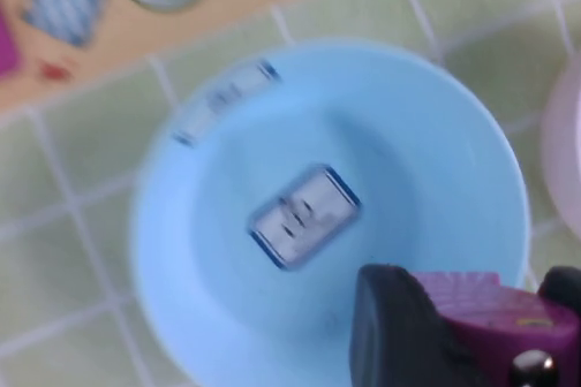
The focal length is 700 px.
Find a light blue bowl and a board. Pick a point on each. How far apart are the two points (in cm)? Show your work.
Light blue bowl: at (188, 270), depth ≈ 24.7 cm
Board: at (96, 38), depth ≈ 25.6 cm
Difference across the image ≈ 9.0 cm
Depth difference = 25.6 - 24.7 = 0.9 cm
Straight-line distance = sqrt(difference across the image^2 + depth difference^2) = sqrt(9.0^2 + 0.9^2) = 9.0 cm
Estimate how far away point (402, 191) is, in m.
0.251
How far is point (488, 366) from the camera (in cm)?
9.4
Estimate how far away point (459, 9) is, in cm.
26.2
